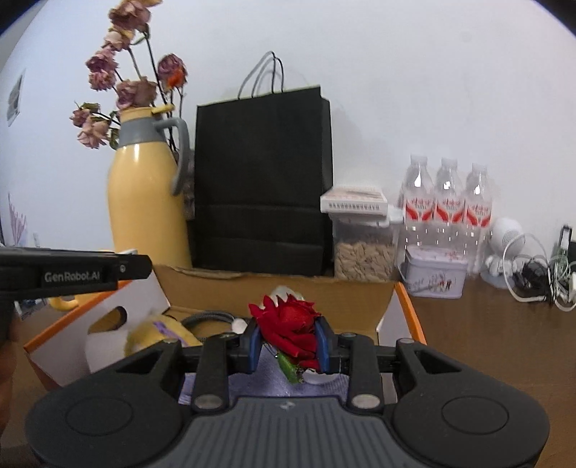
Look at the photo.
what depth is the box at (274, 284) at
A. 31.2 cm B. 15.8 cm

A

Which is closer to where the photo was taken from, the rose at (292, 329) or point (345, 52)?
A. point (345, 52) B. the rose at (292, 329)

B

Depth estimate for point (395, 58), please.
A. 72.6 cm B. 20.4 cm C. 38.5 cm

C

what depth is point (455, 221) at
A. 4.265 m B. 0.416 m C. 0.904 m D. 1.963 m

B

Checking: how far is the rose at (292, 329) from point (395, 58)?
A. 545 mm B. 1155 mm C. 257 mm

A

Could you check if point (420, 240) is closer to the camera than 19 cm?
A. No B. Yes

A

